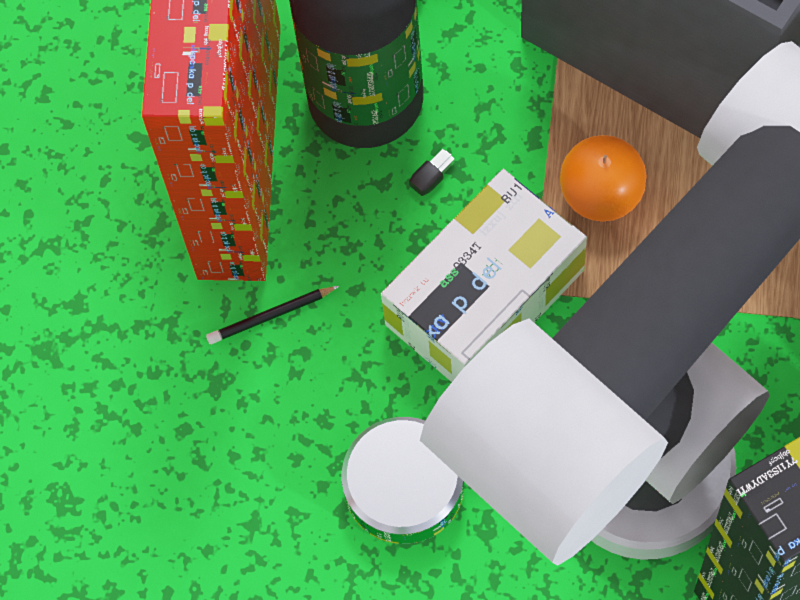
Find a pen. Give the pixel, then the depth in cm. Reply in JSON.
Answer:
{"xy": [268, 314], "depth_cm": 171.4}

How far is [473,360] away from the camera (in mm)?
1294

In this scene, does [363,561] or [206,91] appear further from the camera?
[363,561]

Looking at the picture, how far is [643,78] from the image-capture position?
5.661 feet

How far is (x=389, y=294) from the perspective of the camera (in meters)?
1.65

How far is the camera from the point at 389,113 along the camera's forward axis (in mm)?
1721

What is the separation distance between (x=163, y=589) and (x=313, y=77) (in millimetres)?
377

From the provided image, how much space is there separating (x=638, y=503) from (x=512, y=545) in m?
0.10

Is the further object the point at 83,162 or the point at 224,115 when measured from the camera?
the point at 83,162

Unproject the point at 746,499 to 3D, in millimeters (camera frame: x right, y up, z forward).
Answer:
(201, -116, 1372)

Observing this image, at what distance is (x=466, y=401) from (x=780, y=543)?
21.4 cm

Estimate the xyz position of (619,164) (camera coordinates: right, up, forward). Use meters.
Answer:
(0.157, 0.097, 1.689)

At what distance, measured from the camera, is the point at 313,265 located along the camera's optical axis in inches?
68.27

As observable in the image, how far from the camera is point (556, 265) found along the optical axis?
1.65 meters

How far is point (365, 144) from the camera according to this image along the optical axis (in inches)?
69.28

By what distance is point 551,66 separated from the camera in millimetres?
1783

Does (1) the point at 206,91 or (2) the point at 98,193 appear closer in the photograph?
(1) the point at 206,91

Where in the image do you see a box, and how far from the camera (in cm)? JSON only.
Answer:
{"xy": [484, 275], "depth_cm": 165.3}

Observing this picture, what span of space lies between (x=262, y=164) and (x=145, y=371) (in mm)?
173
